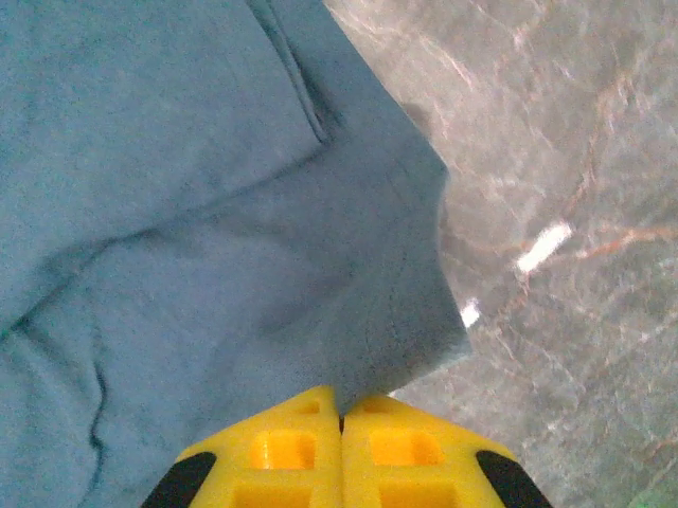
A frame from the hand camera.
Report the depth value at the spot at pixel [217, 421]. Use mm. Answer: 194 millimetres.
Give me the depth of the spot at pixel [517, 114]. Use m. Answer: 0.152 metres.
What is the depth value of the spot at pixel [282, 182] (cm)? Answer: 16.5 centimetres.
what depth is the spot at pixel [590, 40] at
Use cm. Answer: 14.3 centimetres.
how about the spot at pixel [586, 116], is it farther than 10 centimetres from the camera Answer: Yes.
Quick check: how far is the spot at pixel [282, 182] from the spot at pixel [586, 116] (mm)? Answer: 116 millimetres.
